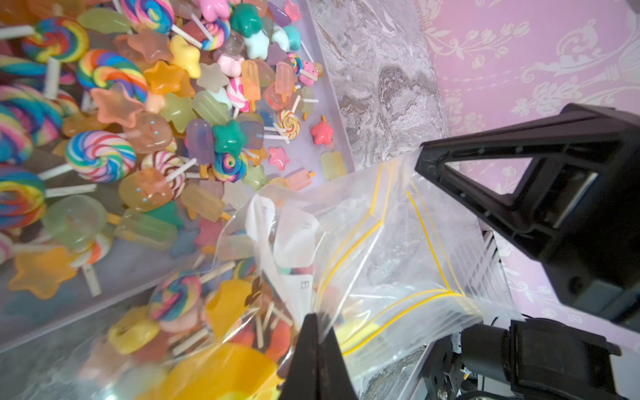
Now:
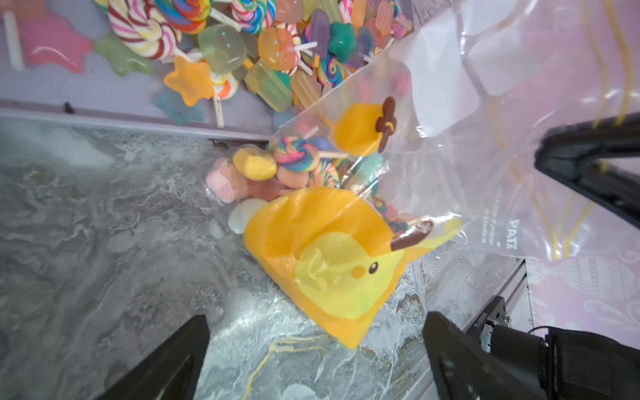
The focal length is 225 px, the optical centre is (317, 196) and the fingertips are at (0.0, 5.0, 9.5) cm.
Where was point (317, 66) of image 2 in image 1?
[208, 172]
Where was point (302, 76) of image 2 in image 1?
[193, 187]
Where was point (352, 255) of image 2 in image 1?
out of view
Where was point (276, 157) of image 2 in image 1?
[151, 315]
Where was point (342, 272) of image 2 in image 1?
out of view
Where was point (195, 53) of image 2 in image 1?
[43, 237]
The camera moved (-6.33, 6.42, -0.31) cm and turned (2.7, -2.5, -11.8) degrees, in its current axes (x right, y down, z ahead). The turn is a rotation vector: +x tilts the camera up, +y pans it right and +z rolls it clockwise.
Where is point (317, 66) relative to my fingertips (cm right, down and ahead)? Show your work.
In image 1: (208, 172)
Lens distortion: small
With the camera's turn undone = (208, 172) rotated by (-2.7, 2.5, 11.8) degrees = (226, 163)
Parallax in y = 163 - 66 = 97 px
Pixels from centre = 163 - 196 = -33 px
Depth = (focal length * move down - pixels from centre * move ahead) / parallax = (225 * 6.42 - (-33) * (-0.31)) / 97 = (1444.5 - 10.23) / 97 = 1434.27 / 97 = 14.8 cm
Right of the camera ≈ 0.0 cm
Down from the camera ≈ -8.1 cm
From the fingertips = (right, down, depth) - fingertips = (0.0, -8.1, 14.8) - (0.0, 5.0, 9.5) = (0.0, -13.1, 5.3) cm
Is that point where the fingertips would close? no
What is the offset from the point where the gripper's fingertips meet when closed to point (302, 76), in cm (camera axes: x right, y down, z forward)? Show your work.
In image 1: (193, 187)
Lens distortion: small
With the camera's turn undone = (193, 187) rotated by (-2.7, 2.5, 11.8) degrees = (209, 174)
Parallax in y = 174 - 76 = 98 px
Pixels from centre = 174 - 196 = -22 px
Depth = (focal length * move down - pixels from centre * move ahead) / parallax = (225 * 6.42 - (-22) * (-0.31)) / 98 = (1444.5 - 6.82) / 98 = 1437.68 / 98 = 14.7 cm
Right of the camera ≈ -1.0 cm
Down from the camera ≈ -7.3 cm
From the fingertips = (right, down, depth) - fingertips = (-1.0, -7.3, 14.7) - (0.0, 5.0, 9.5) = (-1.0, -12.3, 5.2) cm
Is that point where the fingertips would close? no
